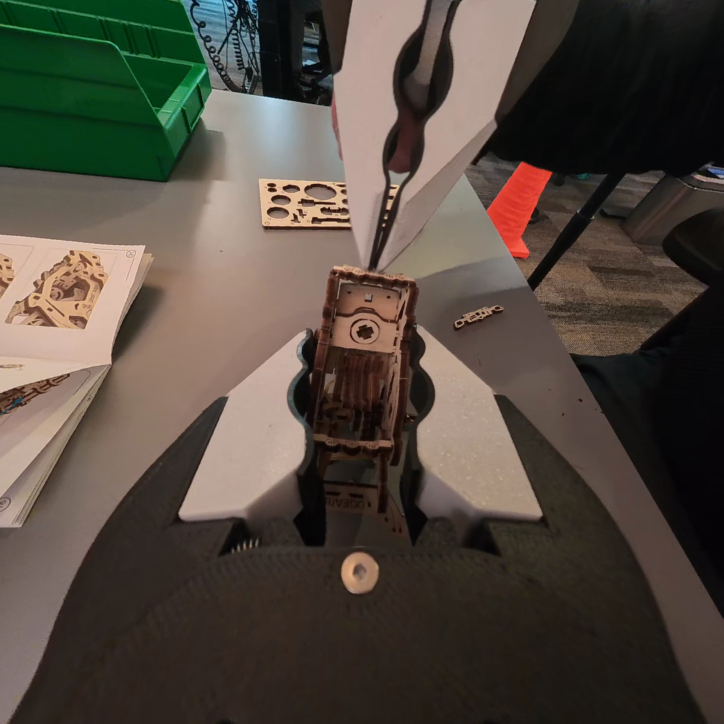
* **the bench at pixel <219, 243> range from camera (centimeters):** 26.8
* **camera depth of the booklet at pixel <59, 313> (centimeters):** 18.7
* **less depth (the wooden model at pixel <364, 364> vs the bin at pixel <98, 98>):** wooden model
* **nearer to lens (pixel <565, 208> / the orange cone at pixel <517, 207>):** orange cone at pixel <517, 207>
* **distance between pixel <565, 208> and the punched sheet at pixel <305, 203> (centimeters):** 241.6
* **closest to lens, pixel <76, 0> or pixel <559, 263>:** pixel <76, 0>
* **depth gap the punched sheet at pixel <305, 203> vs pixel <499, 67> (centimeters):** 22.1
